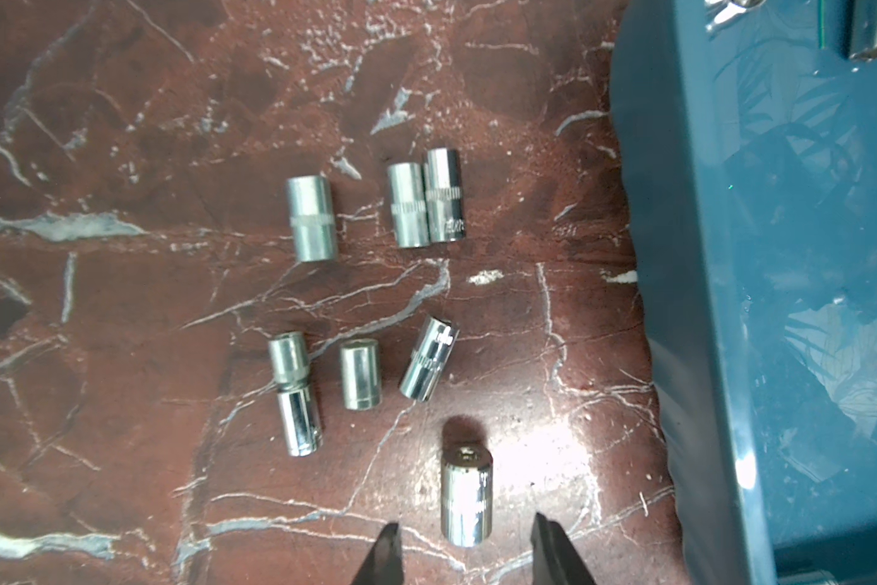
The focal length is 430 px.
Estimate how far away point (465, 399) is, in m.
0.149
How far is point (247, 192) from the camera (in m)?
0.136
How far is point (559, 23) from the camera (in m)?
0.134
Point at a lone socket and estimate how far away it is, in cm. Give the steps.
Position in the image: (465, 487)
Opposite edges: (441, 494), (492, 494)
Size in pixels = 492 - 441 = 51 px
Actual size ≈ 1.7 cm
Depth = focal length * actual size / size in pixels = 430 * 1.7 / 51 = 14.3 cm
